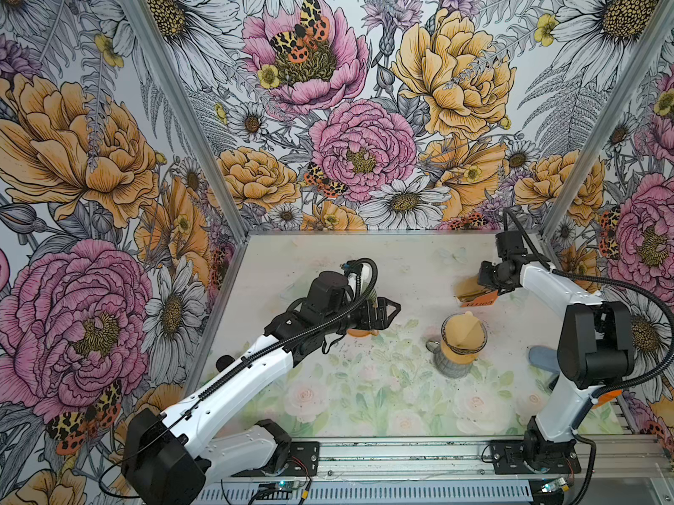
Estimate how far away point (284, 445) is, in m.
0.665
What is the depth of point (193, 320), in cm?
96.8
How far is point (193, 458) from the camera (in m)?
0.400
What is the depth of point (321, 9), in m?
0.758
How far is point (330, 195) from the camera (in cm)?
116.7
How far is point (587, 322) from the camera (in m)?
0.505
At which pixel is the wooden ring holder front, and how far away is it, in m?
(453, 356), 0.809 m
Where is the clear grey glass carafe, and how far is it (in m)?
(446, 367), 0.856 m
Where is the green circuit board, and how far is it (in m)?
(547, 488), 0.719 m
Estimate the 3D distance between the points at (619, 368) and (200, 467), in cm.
62.7
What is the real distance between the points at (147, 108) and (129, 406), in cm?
70.5
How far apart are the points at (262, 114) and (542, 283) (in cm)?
87.5
